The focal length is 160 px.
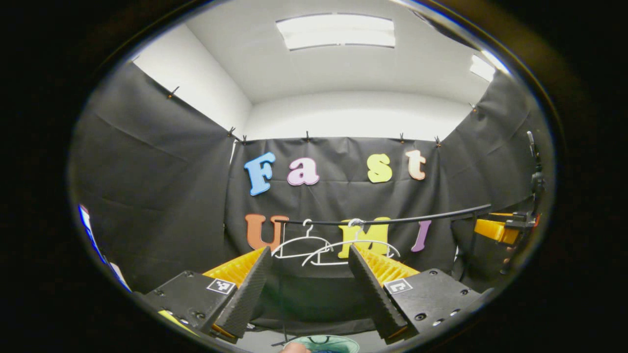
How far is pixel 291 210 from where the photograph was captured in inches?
38.16

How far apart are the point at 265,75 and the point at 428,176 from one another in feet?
7.75

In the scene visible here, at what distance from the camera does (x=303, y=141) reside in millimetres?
1175

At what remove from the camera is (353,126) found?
5.426 feet

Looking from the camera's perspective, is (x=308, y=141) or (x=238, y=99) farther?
(x=238, y=99)

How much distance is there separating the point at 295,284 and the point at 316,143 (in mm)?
1131

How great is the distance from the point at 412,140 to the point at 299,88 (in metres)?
1.82

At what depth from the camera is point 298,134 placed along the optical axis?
1216mm

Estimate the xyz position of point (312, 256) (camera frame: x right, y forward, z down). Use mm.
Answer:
(1, 843, 535)

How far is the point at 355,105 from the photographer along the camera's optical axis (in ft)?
5.81

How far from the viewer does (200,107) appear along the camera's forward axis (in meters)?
1.28

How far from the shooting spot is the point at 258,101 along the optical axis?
2.25 meters

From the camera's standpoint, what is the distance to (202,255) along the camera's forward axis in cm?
66.4

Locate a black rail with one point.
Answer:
(392,219)

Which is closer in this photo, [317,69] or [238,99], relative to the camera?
[317,69]

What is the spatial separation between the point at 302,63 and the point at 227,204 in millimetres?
2030

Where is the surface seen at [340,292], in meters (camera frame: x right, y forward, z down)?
(0.179, 0.732, 0.817)

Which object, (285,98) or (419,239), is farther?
(285,98)
